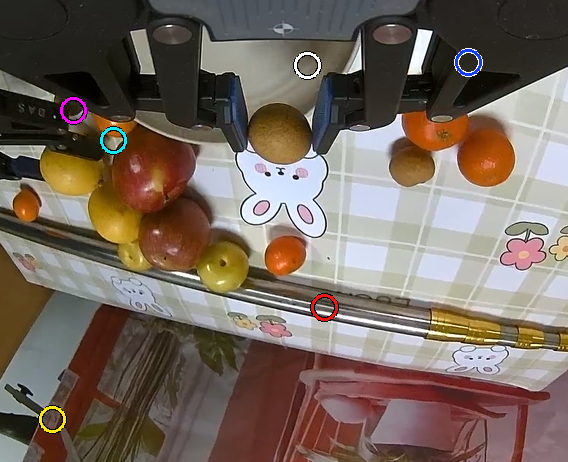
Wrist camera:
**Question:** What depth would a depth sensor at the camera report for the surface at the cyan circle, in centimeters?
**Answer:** ~30.1 cm

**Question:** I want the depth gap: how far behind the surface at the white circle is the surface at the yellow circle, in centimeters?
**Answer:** ~40.3 cm

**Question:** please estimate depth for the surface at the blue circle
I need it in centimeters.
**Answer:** ~6.5 cm

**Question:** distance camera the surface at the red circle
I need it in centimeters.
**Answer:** ~35.4 cm

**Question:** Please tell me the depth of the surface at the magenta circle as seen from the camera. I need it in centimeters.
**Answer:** ~26.0 cm

